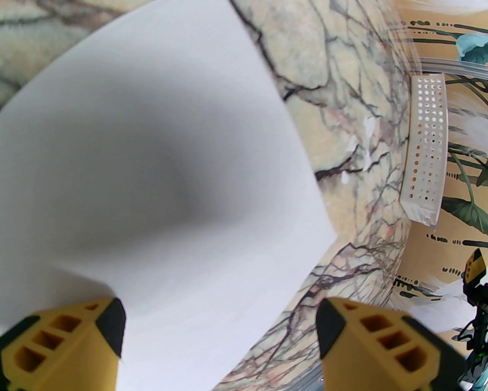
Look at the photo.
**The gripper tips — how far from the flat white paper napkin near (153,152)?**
roughly 0.06 metres

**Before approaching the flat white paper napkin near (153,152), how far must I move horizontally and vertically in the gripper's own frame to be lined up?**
left by 0.02 metres, then up by 0.05 metres

